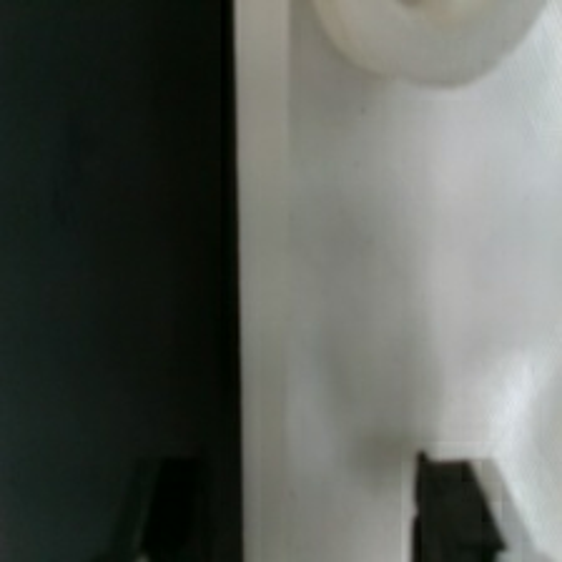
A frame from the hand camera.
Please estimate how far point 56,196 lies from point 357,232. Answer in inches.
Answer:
2.5 inches
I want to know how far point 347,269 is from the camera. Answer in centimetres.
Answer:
8.6 centimetres
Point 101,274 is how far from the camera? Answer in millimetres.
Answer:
86 millimetres
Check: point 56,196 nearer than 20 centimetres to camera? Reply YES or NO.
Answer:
YES
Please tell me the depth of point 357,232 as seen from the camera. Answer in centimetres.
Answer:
8.5 centimetres
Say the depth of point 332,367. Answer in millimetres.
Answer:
90 millimetres
